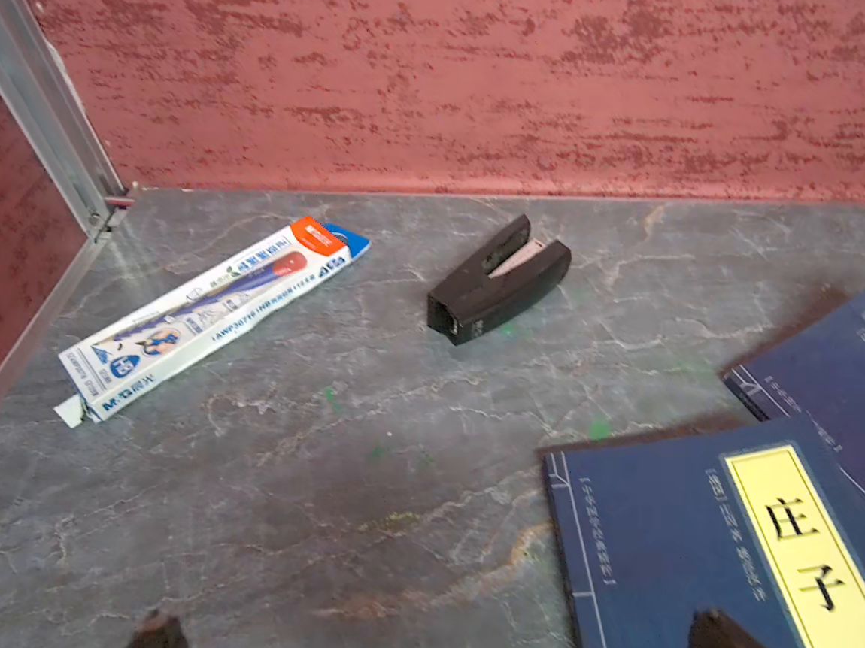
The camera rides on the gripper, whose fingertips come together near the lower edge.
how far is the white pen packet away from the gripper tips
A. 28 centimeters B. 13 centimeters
A
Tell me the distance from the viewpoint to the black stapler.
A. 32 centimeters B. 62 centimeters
A
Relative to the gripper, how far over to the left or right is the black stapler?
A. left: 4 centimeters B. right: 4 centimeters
B
